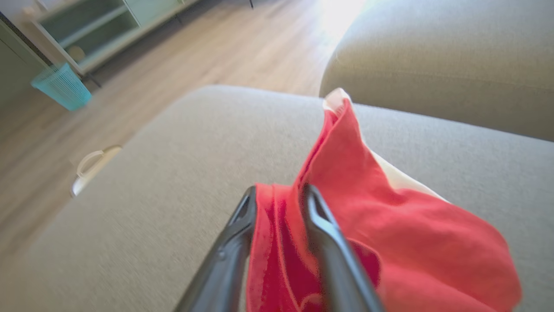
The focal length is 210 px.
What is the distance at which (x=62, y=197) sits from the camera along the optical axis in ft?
3.35

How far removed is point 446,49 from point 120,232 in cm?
61.7

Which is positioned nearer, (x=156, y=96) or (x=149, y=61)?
(x=156, y=96)

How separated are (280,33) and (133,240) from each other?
5.072 feet

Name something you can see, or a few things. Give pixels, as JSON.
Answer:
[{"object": "white basket", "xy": [93, 162]}, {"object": "garment", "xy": [389, 225]}]

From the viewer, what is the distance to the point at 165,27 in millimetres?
2080

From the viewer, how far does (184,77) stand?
138.6 cm

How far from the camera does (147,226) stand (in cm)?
28.0

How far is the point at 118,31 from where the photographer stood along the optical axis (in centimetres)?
168.5

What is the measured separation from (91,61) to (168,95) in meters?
0.81

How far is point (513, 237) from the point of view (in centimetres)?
17.1

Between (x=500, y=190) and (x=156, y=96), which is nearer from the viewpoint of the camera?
(x=500, y=190)

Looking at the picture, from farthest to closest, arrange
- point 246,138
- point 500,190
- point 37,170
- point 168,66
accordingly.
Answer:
1. point 168,66
2. point 37,170
3. point 246,138
4. point 500,190

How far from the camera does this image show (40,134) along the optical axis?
1.46 meters

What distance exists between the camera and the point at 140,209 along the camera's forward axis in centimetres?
30.1

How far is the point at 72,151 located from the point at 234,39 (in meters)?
1.27

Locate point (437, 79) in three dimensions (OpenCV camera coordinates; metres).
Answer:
(0.293, -0.172, 0.382)

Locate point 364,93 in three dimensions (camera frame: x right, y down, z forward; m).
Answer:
(0.187, -0.172, 0.459)
